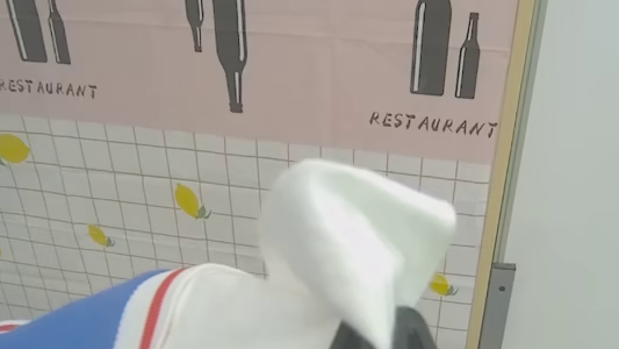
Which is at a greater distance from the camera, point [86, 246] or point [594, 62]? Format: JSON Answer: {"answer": "point [86, 246]"}
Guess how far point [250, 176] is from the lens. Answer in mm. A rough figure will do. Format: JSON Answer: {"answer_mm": 893}
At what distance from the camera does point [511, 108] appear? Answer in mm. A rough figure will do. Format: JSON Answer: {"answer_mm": 749}
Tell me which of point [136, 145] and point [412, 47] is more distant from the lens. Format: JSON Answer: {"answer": "point [136, 145]"}
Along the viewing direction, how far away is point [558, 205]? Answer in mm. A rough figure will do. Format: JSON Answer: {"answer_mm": 947}
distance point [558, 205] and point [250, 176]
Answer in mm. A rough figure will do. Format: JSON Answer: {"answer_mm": 516}
